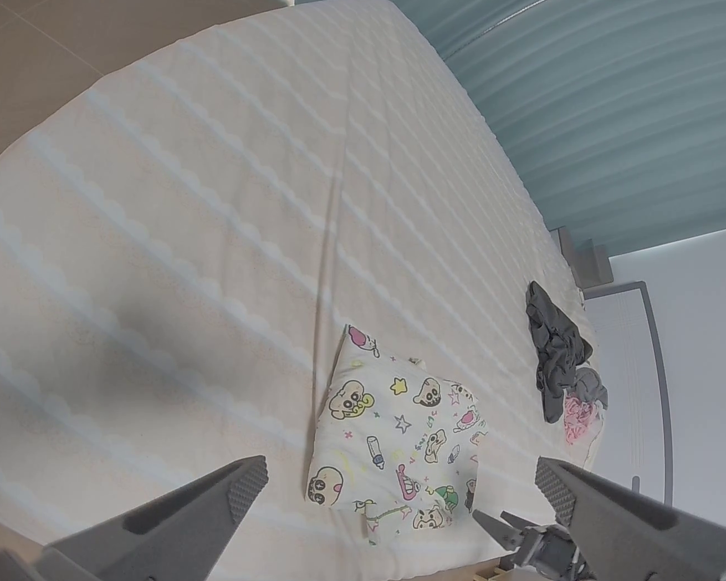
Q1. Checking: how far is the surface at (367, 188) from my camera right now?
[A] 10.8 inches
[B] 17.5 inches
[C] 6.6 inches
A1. B

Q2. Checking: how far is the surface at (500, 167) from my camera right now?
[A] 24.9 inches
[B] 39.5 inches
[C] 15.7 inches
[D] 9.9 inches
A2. B

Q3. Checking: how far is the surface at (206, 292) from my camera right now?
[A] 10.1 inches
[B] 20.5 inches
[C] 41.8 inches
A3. A

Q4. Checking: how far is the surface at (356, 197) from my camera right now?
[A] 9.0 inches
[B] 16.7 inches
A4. B

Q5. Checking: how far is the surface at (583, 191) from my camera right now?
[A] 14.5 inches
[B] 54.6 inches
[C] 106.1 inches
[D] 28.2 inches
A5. B

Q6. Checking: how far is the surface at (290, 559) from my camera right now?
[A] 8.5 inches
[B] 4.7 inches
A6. A

